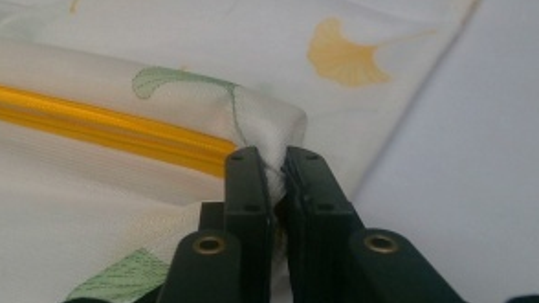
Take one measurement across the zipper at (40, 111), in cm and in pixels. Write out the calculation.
Real span ≈ 1.4 cm
Edges: (36, 129), (44, 97)
Span in pixels = √((44 - 36)² + (129 - 97)²) = 33 px
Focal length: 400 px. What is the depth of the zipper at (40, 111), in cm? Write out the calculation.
Distance from the camera = focal length × real span / span in pixels = 400 × 1.4 / 33 = 17.0 cm
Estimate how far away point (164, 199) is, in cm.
14.6
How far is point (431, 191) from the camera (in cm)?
15.2
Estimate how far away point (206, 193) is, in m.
0.145
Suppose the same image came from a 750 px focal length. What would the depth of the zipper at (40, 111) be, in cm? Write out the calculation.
Distance from the camera = focal length × real span / span in pixels = 750 × 1.4 / 33 = 31.8 cm
